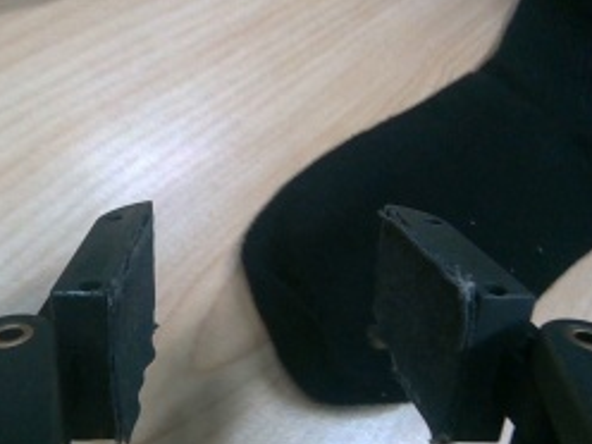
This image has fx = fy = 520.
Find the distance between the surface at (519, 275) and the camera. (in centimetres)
Roughly 17.8 cm.
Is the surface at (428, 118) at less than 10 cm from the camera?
No.
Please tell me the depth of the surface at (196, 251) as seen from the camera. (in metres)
Roughly 0.144 m.
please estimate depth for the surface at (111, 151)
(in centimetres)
Maybe 15.0 cm.
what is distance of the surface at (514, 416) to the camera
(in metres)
0.077 m from the camera.
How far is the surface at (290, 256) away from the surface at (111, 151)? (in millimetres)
They're about 62 mm apart.
